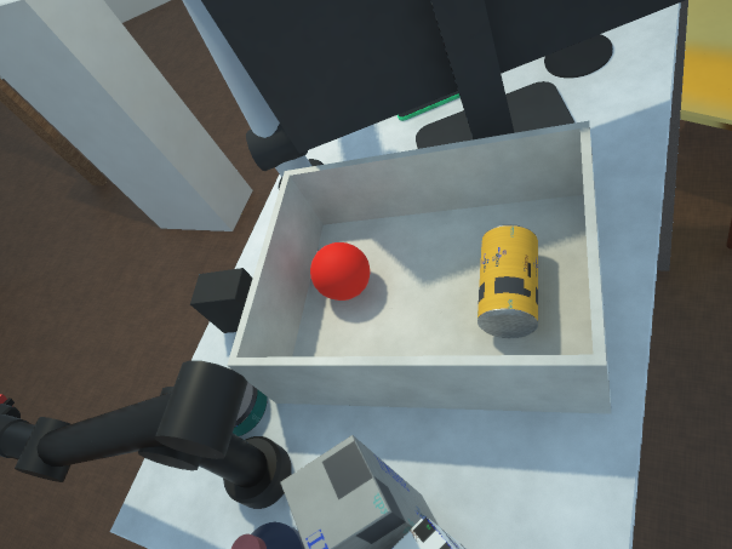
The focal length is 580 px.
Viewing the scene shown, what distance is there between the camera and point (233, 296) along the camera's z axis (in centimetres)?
76.2

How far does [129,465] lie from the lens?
6.322ft

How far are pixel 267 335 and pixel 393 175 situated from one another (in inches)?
10.63

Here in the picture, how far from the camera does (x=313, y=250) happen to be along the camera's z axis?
0.859 meters

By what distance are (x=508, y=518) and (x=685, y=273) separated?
128.0 centimetres

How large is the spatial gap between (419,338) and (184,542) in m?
0.379

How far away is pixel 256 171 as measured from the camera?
8.372 feet

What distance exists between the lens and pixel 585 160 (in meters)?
0.635

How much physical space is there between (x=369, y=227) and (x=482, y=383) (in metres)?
0.345

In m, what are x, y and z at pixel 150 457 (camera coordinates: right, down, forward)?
(-0.210, 0.178, 0.553)

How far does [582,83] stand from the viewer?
0.864 m

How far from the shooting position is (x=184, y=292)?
90.26 inches

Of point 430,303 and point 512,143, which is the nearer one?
point 512,143

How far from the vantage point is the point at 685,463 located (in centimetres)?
136.6

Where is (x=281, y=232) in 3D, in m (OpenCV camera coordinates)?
(-0.115, -0.058, 0.777)

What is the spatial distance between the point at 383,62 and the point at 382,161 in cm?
12.4

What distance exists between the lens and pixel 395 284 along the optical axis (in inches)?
30.87

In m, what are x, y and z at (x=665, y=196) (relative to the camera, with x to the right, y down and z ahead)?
(0.704, -0.183, 1.387)

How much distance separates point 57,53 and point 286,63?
1.366m
